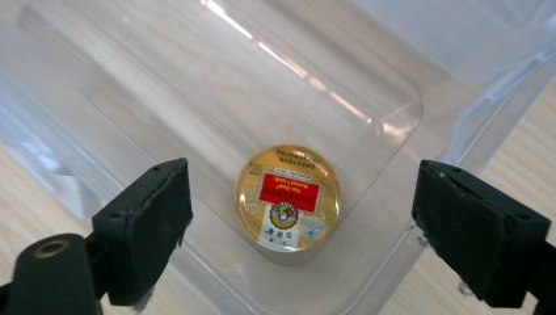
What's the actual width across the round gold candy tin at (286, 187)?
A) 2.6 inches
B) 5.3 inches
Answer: A
